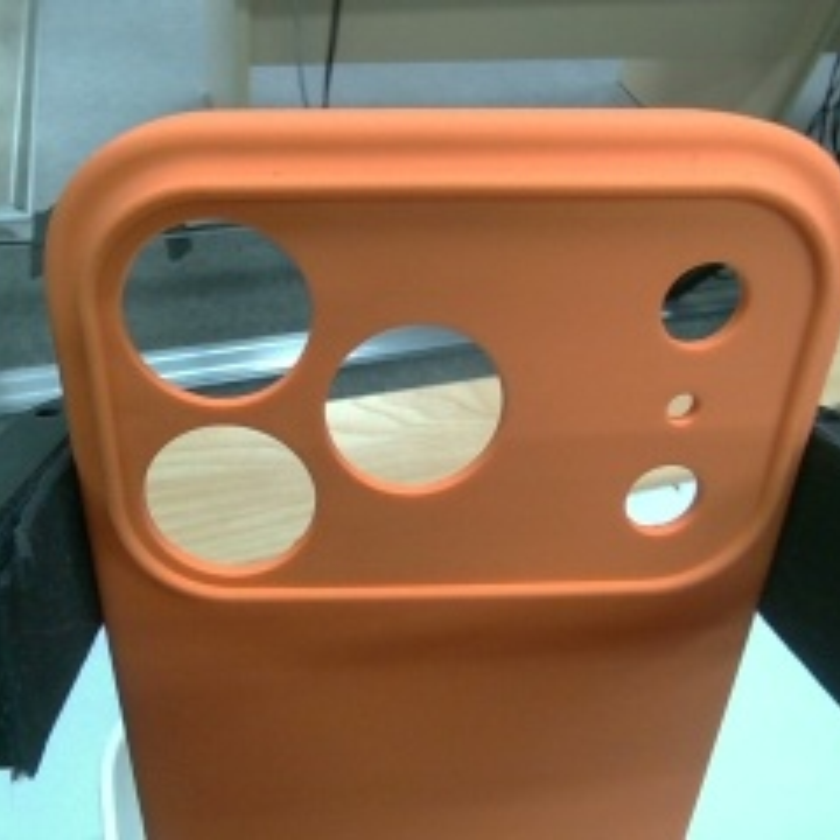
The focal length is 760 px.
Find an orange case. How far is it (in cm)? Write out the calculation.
Location: (453, 677)
Edge pixels: (82, 476), (792, 476)
Size in the image = 792 - 82 = 710 px
True size ≈ 7.5 cm
Depth = focal length × true size / size in the image = 760 × 7.5 / 710 = 8.0 cm
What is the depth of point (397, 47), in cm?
135.8
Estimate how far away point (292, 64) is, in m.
1.34
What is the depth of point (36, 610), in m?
0.07
